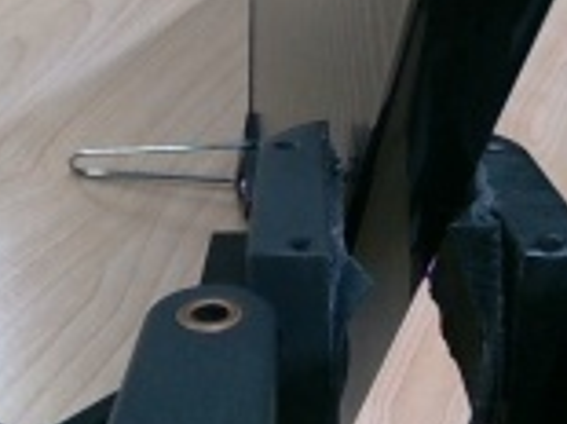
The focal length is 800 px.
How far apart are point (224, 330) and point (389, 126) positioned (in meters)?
0.027

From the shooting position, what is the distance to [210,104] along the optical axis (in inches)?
14.34

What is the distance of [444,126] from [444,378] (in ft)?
0.891

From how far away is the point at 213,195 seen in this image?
13.25 inches

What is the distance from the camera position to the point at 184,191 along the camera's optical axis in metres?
0.332

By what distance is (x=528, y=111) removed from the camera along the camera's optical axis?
0.466m

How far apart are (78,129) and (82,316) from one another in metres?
0.083

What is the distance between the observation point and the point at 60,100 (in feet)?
1.084

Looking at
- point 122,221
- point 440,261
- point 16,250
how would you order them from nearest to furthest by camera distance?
point 440,261 → point 16,250 → point 122,221

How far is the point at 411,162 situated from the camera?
0.272 feet

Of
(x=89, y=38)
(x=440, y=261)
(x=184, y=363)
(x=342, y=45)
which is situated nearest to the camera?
(x=184, y=363)

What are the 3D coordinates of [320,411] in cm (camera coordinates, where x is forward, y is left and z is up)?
(8.3, -0.4, -2.1)

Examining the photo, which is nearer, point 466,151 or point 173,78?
point 466,151

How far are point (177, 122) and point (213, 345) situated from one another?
28.6cm

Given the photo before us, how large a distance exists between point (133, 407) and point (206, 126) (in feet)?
0.978

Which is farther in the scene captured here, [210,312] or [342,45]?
[342,45]

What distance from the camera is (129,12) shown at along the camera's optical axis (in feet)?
1.229

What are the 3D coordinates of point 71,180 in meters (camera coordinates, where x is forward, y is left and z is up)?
(0.312, 0.082, 0.012)

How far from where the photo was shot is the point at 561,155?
0.457m

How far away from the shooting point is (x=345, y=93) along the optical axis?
10.7 centimetres

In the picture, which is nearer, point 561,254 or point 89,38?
point 561,254

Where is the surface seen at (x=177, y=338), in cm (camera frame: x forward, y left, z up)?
(7.3, 1.0, -1.1)

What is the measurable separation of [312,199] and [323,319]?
0.017 meters
